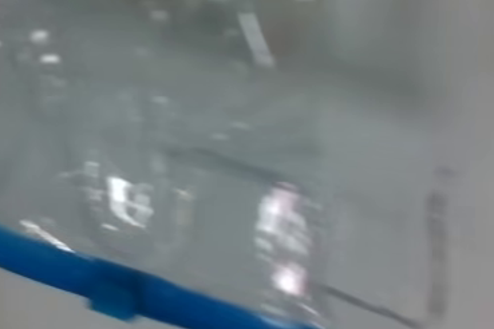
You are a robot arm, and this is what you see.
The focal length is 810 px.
### How close are the fingertips to the bag seen at column 147, row 90, distance-wise? Use a full sentence.
From the end effector fingertips to the bag seen at column 147, row 90 it is 13.1 cm.

